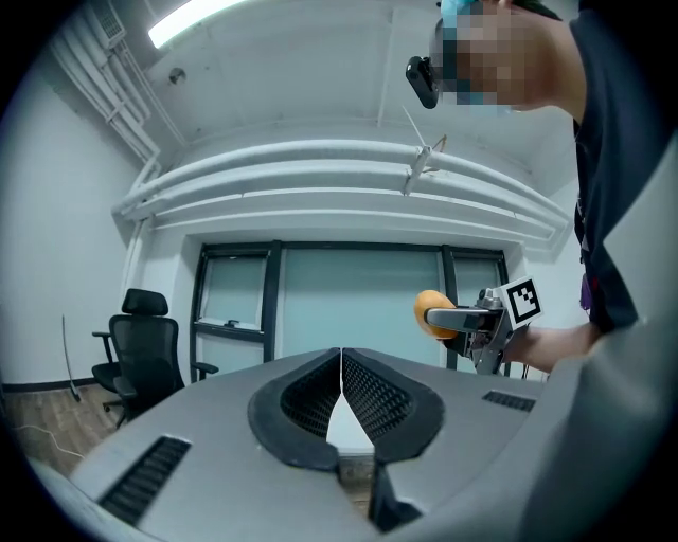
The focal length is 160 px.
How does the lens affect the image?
Strong fisheye distortion with dark corners
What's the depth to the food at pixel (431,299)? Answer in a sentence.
The distance from the camera to the food at pixel (431,299) comes out to 0.23 m.
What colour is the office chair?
The office chair is black.
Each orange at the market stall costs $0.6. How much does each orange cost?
Each orange costs $0.6.
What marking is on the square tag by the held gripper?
A blocky black-and-white code pattern
